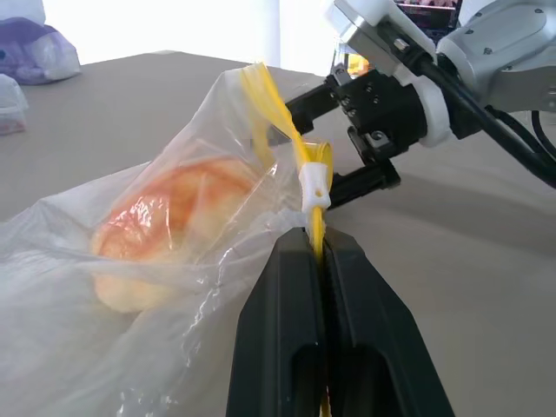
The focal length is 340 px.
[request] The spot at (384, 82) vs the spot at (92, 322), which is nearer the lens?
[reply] the spot at (92, 322)
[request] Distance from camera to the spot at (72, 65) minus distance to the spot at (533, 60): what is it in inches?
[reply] 15.9 inches
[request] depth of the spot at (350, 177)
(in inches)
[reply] 8.5 inches
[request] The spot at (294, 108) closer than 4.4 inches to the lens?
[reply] no
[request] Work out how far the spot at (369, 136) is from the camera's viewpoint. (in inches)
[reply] 8.0 inches
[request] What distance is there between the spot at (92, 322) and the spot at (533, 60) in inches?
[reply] 10.8 inches
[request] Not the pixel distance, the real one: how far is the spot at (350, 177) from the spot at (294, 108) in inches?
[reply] 2.3 inches
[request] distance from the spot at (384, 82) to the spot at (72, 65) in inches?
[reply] 24.0 inches
